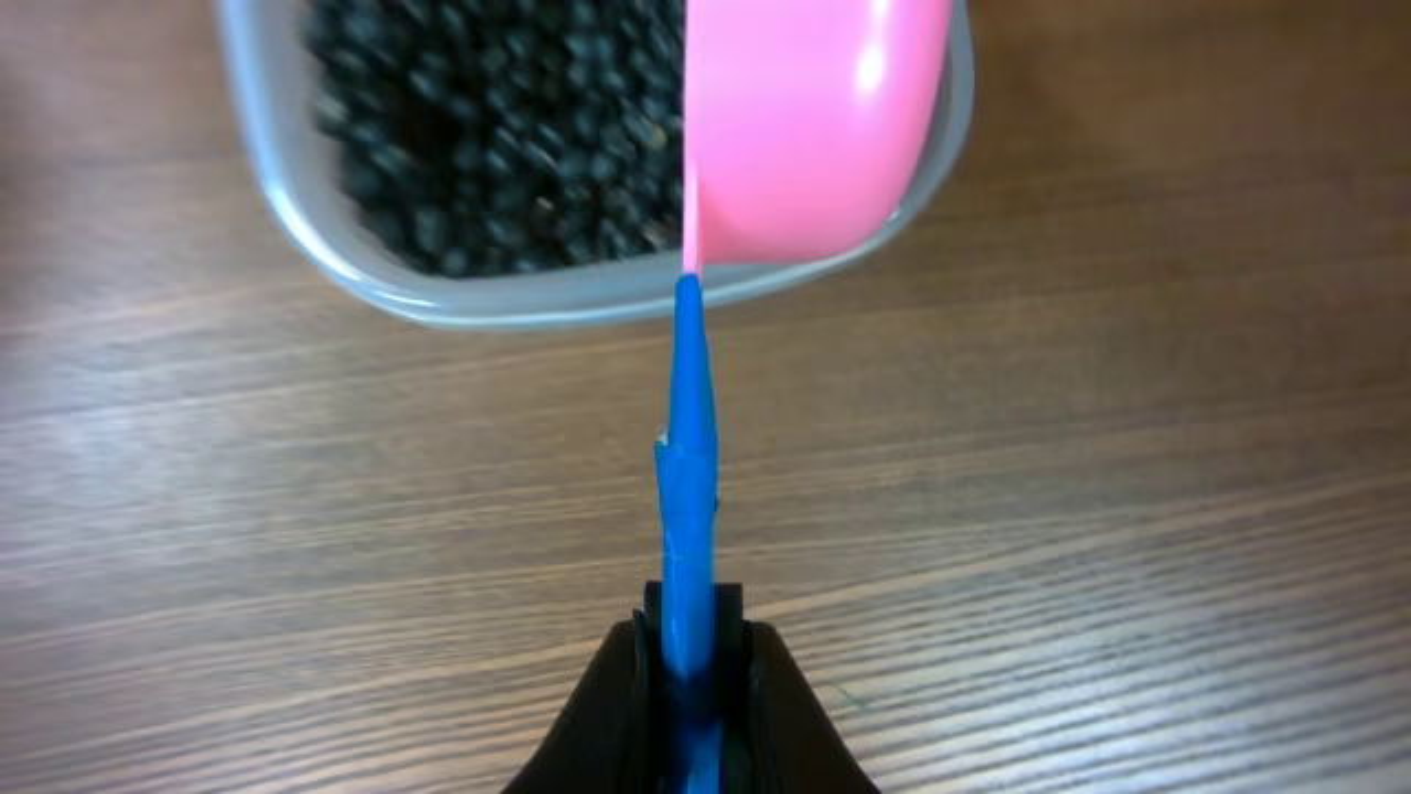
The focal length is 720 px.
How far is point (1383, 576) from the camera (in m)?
0.260
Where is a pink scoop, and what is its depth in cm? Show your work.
Position in the image: (810, 69)
Opposite edges: (686, 135), (924, 135)
Apparent span = 924 - 686 = 238 px
Actual span ≈ 3.8 cm
Depth = focal length × actual span / apparent span = 720 × 3.8 / 238 = 11.5 cm
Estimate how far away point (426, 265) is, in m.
0.172
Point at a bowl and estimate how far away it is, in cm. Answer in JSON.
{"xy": [614, 290], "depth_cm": 16.2}
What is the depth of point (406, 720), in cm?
22.6
